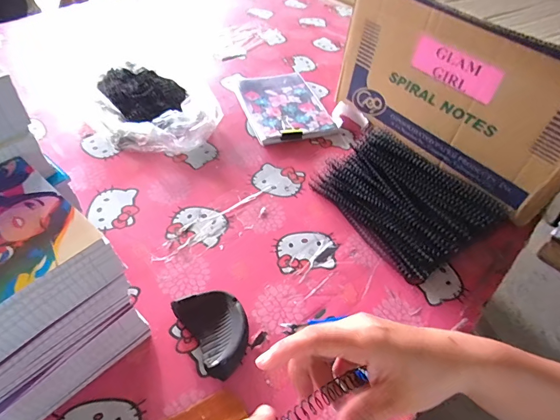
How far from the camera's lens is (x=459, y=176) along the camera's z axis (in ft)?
2.025

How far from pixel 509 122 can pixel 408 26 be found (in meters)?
0.209

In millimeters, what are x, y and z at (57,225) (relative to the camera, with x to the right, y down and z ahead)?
(-196, 13, 318)

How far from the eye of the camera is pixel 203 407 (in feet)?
1.233

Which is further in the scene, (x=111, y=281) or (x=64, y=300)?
(x=111, y=281)

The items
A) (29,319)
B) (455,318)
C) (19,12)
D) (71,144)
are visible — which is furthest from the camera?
(19,12)

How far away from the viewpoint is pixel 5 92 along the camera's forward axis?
13.35 inches

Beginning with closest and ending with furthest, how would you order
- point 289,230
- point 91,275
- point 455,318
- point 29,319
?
point 29,319 → point 91,275 → point 455,318 → point 289,230

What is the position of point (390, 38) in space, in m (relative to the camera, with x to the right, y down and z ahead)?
(0.180, -0.282, 0.617)

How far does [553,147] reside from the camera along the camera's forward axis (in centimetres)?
50.3

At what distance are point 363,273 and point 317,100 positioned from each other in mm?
405

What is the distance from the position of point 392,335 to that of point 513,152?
42.5 cm

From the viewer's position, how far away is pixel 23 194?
1.104 ft

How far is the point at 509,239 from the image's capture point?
549 millimetres

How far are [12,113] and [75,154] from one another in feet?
0.911

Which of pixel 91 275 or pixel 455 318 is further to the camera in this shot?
pixel 455 318

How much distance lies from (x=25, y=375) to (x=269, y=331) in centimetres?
24.5

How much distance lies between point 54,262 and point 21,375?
0.353ft

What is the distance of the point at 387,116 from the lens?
692 millimetres

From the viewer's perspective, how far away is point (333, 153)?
66.6 centimetres

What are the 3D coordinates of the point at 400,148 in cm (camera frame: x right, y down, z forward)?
(18.1, -9.2, 56.8)

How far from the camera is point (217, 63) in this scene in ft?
2.887

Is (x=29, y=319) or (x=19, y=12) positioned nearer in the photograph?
(x=29, y=319)
